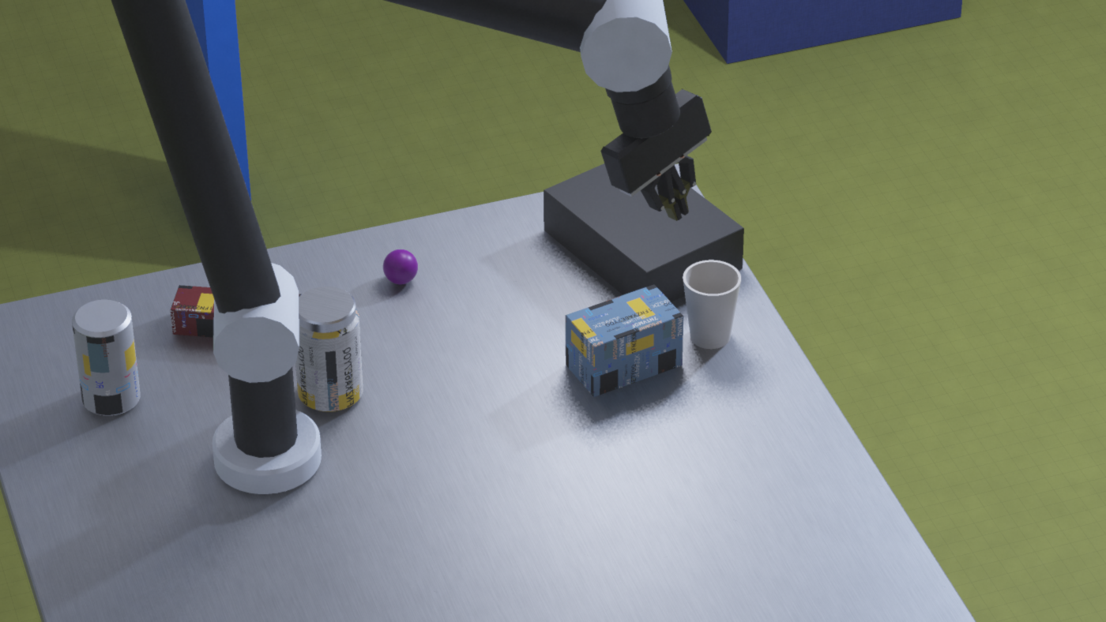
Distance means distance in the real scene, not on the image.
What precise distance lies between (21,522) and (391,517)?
0.401m

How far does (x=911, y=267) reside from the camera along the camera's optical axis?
5.185 metres

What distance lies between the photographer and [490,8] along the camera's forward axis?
3140 millimetres

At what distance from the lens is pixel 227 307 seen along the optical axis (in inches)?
131.93

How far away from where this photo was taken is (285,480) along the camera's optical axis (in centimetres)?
347.1

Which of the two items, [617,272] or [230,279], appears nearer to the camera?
[230,279]

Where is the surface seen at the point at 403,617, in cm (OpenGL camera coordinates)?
(-15.7, -32.1, -332.8)

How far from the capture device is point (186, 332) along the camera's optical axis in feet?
12.130

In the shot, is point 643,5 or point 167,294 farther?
point 167,294

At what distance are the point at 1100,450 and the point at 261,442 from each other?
70.27 inches

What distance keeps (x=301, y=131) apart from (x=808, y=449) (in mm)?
2145

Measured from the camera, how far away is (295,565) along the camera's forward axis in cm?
339.2

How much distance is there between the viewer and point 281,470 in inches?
136.34

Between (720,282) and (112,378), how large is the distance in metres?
0.706

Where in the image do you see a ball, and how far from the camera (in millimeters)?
(400,267), 3746 millimeters

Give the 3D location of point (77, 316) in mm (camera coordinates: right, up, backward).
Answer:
(-529, -6, -3534)

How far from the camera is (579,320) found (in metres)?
3.599

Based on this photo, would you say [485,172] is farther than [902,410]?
Yes

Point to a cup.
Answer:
(711, 301)
